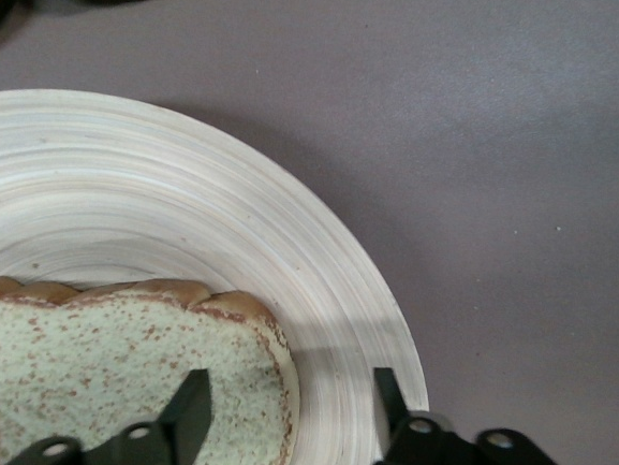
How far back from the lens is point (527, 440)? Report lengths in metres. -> 0.102 m.
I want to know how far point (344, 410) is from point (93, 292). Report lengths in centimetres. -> It comes to 12.5 cm.
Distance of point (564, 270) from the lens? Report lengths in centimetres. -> 20.5 cm, roughly.
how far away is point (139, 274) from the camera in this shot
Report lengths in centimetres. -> Its depth is about 19.3 cm.
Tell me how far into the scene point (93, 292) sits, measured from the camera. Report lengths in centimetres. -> About 18.6 cm from the camera.
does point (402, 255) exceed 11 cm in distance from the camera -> Yes
